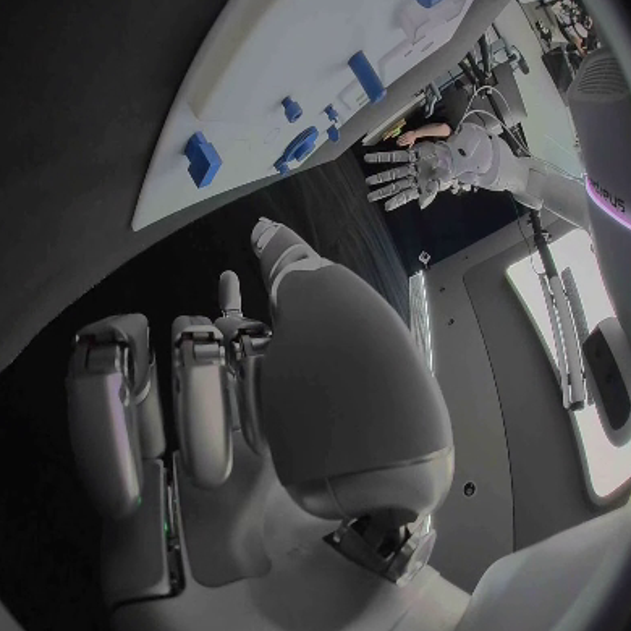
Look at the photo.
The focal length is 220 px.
The surface at (130, 160) to the surface at (293, 80), how far? A rough figure will do. Answer: ~117 mm.
Tell me the distance from the viewpoint to the surface at (304, 211). A rough figure will do. Answer: ~1172 mm.
Does the surface at (130, 160) fall at a range of less than 40 mm from the camera? Answer: No.
How far back from the lens is the surface at (293, 80)? A rough figure will do. Answer: ~117 mm.
I'd like the distance from the camera to the surface at (359, 115). A rough figure will do. Answer: ~424 mm.
Measure the straight-line distance from the surface at (332, 224) to the surface at (359, 115). A rough figure will do. Answer: ~1047 mm.
how much further back is the surface at (169, 224) compared to the surface at (185, 115)
A rough figure will do. Answer: ~109 mm.
From where this photo was taken, how far away is the surface at (332, 224)? A rough figure will do. Answer: ~1462 mm.
